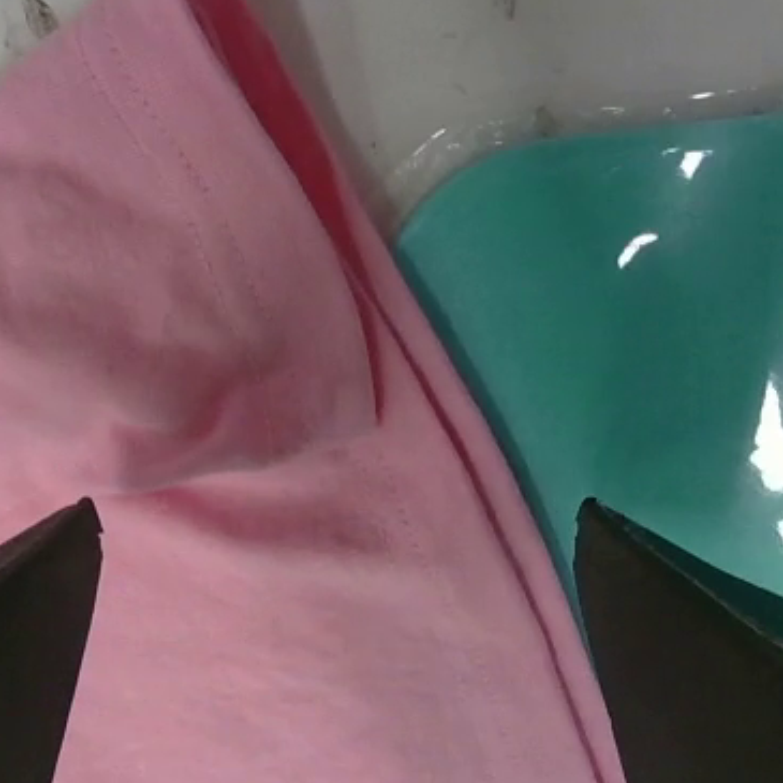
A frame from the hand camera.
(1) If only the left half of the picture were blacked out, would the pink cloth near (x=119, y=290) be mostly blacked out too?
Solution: yes
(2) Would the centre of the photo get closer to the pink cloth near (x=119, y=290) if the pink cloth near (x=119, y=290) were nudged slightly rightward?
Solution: yes
